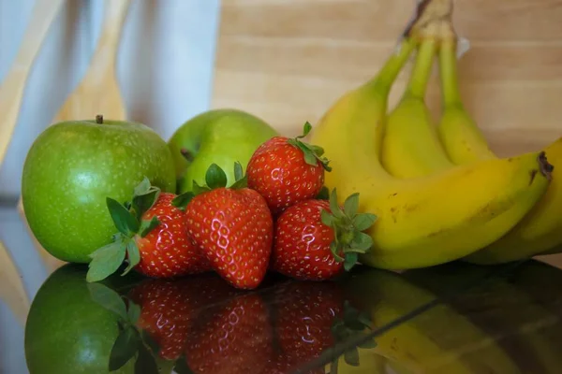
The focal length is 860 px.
the banana stem located at (449,74) width, estimated: 1.0cm
the strawberry located at (230,227) real width: 3.6cm
the strawberry calyx located at (125,232) estimated length: 5.2cm
the green apple located at (87,181) width (real): 7.9cm
range to the strawberry located at (230,227): 38.1cm
